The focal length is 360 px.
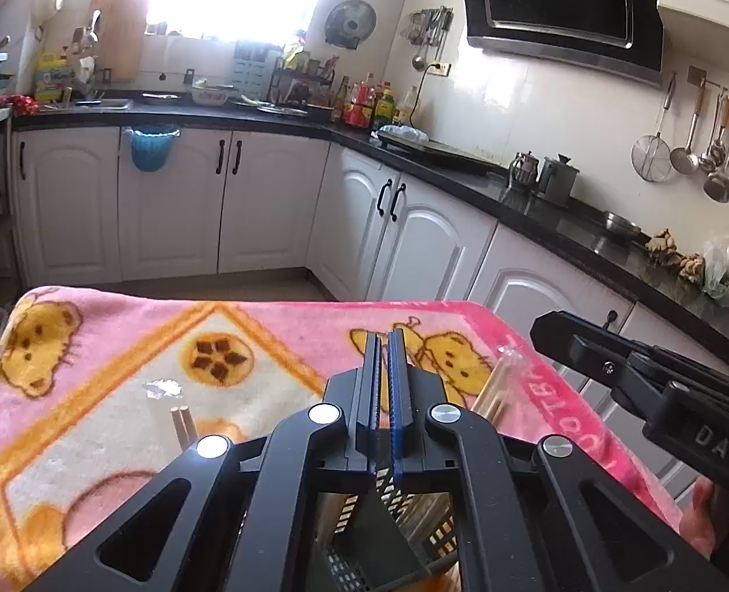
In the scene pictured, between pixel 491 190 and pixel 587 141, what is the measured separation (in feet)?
1.807

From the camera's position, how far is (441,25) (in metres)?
1.427

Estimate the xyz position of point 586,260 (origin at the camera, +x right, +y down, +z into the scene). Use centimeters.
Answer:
(46.1, -6.5, 63.7)

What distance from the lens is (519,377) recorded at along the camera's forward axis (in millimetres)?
504

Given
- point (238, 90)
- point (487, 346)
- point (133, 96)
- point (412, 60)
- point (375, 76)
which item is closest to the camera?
point (487, 346)

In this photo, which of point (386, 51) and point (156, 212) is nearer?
point (156, 212)

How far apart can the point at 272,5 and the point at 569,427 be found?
2053 mm

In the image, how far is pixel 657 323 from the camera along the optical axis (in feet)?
1.739

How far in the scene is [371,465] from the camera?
0.236ft

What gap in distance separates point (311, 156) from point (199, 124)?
1.564 ft

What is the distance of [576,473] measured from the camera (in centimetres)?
5.7

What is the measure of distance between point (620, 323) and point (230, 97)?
1703mm

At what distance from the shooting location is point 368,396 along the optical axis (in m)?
0.092

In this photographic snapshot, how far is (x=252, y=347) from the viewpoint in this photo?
17.15 inches

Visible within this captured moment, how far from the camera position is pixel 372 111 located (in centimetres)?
160.7

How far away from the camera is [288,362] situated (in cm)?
42.9

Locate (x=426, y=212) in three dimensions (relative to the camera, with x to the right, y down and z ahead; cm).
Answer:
(18.1, -24.2, 101.0)

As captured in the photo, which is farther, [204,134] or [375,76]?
[375,76]

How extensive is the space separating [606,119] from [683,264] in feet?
1.966

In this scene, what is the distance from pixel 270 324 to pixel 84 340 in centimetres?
26.2

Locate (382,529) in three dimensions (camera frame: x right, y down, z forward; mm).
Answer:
(10, 148, 189)

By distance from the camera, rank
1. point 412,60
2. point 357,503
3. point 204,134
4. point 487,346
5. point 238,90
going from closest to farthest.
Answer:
point 357,503 < point 487,346 < point 204,134 < point 238,90 < point 412,60

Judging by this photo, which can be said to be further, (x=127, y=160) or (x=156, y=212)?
(x=156, y=212)
